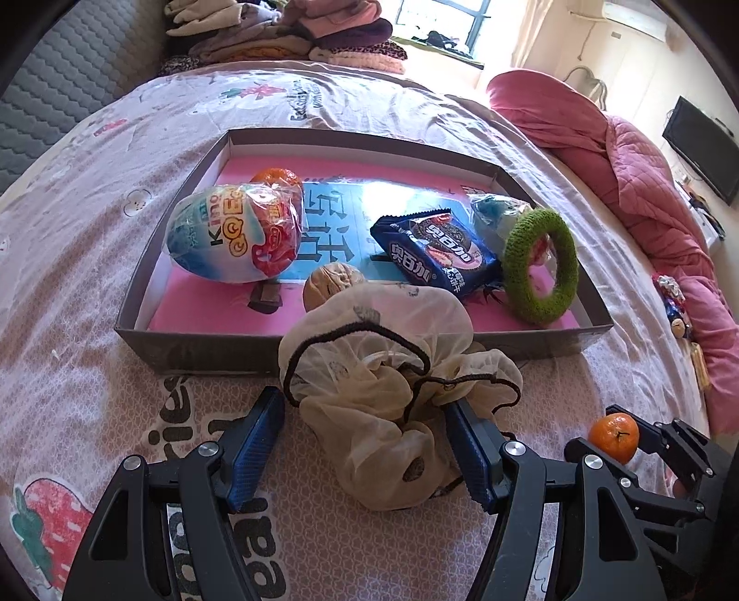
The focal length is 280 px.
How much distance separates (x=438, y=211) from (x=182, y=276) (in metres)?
0.173

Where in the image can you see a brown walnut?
(333, 287)

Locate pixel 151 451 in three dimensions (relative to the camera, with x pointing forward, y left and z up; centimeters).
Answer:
(8.8, 9.3, -5.9)

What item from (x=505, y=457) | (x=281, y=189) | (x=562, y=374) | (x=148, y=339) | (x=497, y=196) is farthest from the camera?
(x=497, y=196)

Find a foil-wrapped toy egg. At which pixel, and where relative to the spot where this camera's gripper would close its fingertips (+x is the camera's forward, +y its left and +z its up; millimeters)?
[233,234], offset (-18, 57, 71)

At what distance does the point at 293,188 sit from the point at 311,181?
0.299 feet

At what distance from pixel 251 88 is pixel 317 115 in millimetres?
201

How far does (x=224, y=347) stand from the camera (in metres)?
0.101

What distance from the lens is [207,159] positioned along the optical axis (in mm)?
178

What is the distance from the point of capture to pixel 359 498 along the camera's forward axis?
3.35 inches

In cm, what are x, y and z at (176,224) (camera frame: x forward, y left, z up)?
(10.8, 8.8, 4.3)

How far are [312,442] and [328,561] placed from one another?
53 millimetres

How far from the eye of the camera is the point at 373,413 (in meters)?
0.086

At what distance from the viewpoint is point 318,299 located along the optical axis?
126 mm

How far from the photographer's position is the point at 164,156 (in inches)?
8.18

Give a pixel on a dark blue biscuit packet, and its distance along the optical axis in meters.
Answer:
(437, 252), 0.157 meters

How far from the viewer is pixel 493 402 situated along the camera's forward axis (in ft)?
0.351

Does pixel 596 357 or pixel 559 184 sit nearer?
pixel 596 357

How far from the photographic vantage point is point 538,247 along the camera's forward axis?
0.170 metres

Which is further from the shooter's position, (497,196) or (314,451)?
(497,196)
